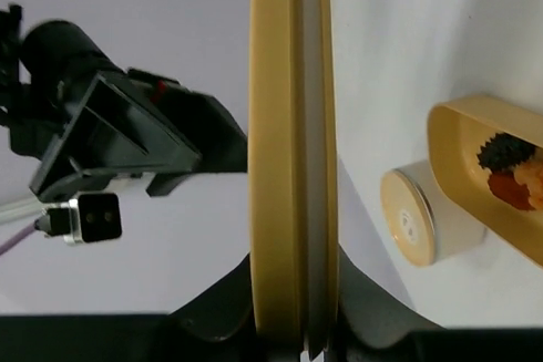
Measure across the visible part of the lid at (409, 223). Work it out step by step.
Physical span ≈ 11.1 cm
Opposite edges: (396, 170), (420, 266)
Span in pixels = √((420 - 396)² + (266 - 170)²) = 99 px
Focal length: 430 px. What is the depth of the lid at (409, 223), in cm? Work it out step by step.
Distance from the camera = focal length · physical span / span in pixels = 430 · 11.1 / 99 = 48.2 cm
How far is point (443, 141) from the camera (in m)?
0.439
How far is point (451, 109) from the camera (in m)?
0.414
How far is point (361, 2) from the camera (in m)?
0.595
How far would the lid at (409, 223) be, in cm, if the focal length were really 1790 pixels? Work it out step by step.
Distance from the camera = focal length · physical span / span in pixels = 1790 · 11.1 / 99 = 200.7 cm
